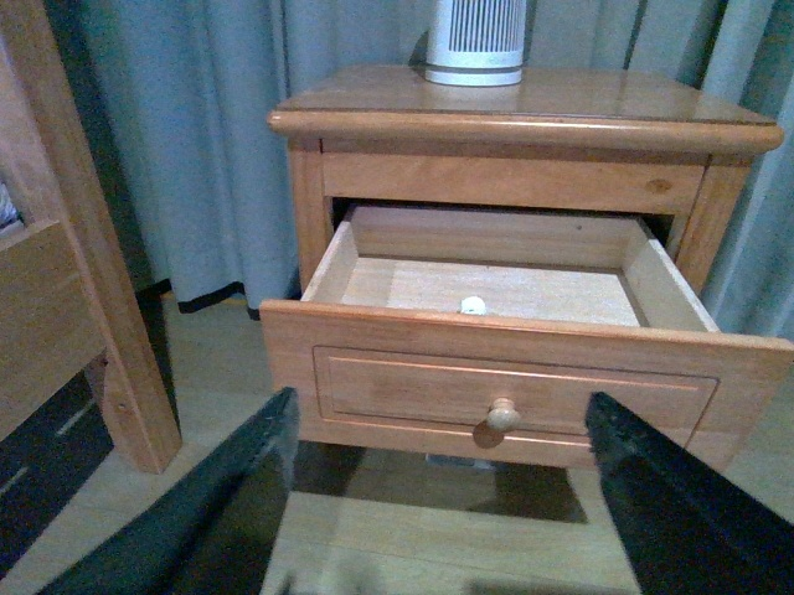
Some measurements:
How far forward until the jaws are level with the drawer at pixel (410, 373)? Approximately 8.8 inches.
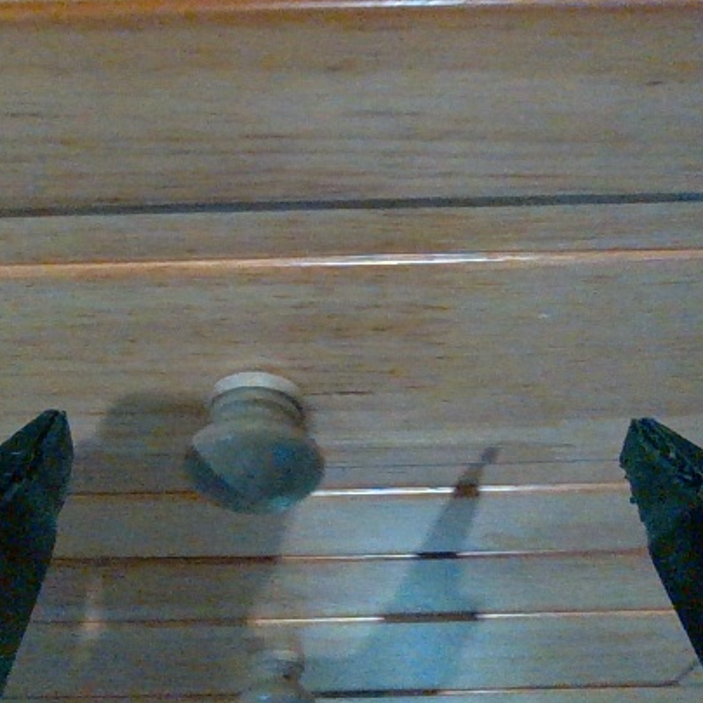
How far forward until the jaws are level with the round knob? Approximately 0.4 inches.
